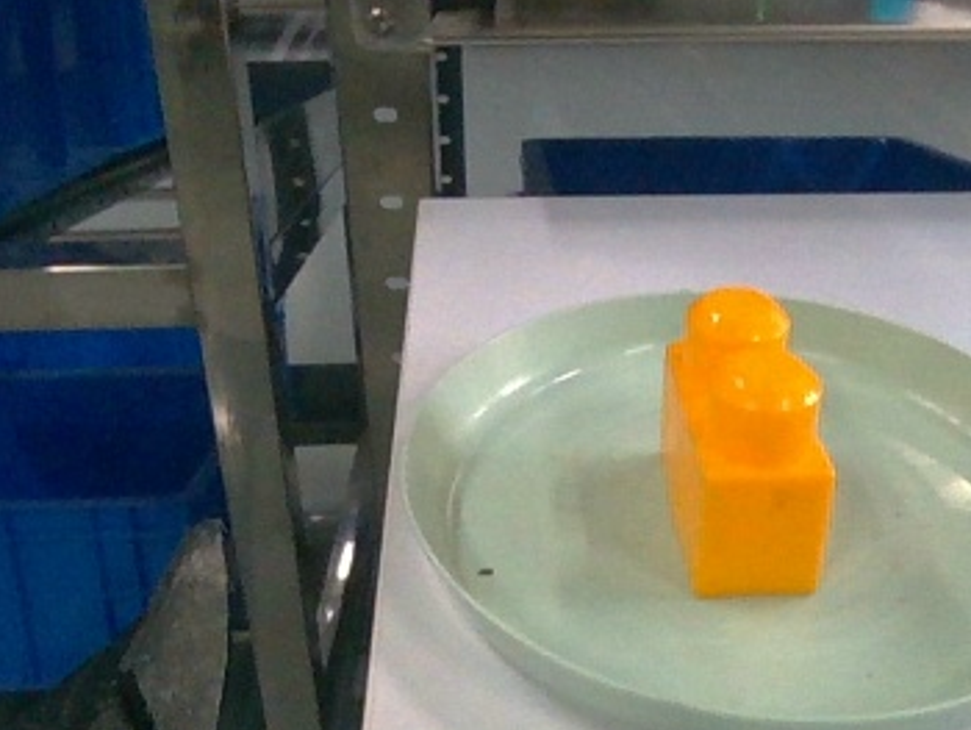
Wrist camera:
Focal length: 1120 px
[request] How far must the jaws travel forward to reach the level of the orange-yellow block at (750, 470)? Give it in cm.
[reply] 13.8 cm.
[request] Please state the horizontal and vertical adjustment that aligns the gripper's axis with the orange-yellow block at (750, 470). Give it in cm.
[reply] Right by 3.3 cm, then down by 7.7 cm.
